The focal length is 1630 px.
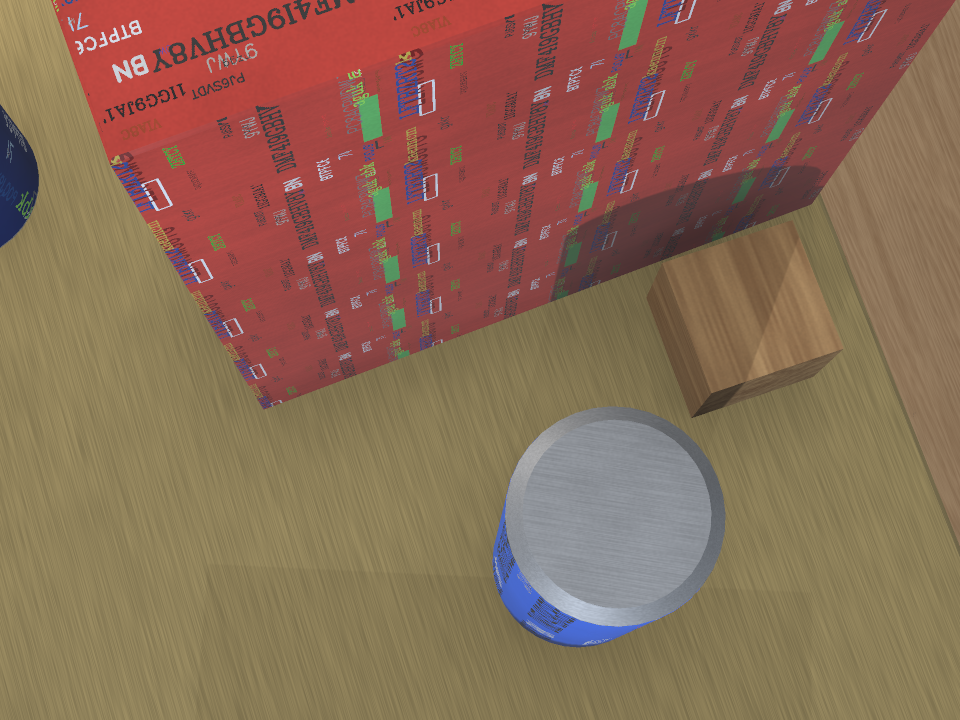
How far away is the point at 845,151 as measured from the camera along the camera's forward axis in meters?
0.491

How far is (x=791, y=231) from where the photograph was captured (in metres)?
0.498

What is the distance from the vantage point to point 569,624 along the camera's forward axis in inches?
16.15

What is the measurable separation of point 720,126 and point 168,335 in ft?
0.680

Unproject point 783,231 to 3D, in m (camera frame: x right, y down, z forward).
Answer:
(0.093, -0.039, 0.498)

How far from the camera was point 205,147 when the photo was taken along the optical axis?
30.0cm

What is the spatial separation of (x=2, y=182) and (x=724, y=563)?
10.05 inches

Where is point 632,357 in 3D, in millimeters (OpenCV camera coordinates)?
(50, -1, 533)

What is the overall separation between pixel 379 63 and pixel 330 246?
0.318 ft

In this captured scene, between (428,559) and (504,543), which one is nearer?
(504,543)

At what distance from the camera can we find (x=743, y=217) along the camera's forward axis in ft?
1.720

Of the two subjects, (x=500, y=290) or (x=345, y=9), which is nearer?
(x=345, y=9)

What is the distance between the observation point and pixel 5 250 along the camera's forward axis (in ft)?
1.763

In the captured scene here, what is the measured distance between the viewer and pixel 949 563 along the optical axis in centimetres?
52.0

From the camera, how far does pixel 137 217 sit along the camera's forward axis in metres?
0.540

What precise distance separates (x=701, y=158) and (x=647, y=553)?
4.49 inches
